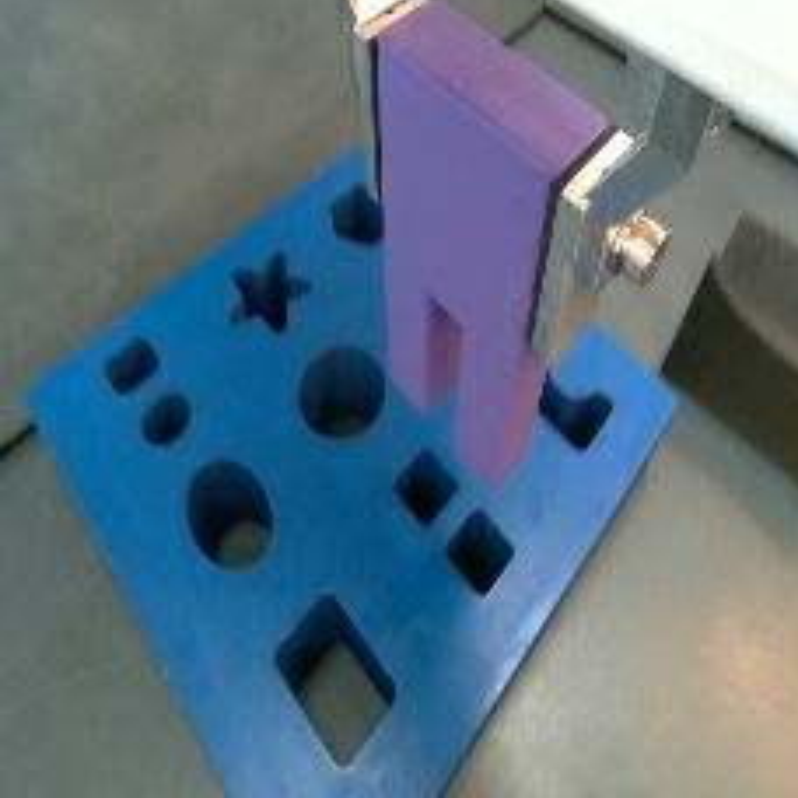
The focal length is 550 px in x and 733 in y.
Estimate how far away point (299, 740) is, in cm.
19.6
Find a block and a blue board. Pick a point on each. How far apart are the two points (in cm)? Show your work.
Block: at (481, 141), depth ≈ 12.1 cm
Blue board: at (246, 400), depth ≈ 26.3 cm
Difference in the image plane ≈ 11.4 cm
Depth difference = 26.3 - 12.1 = 14.2 cm
Straight-line distance = √(difference in the image plane² + depth difference²) = √(11.4² + 14.2²) = 18.2 cm
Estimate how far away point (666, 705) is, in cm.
25.2
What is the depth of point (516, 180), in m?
0.118
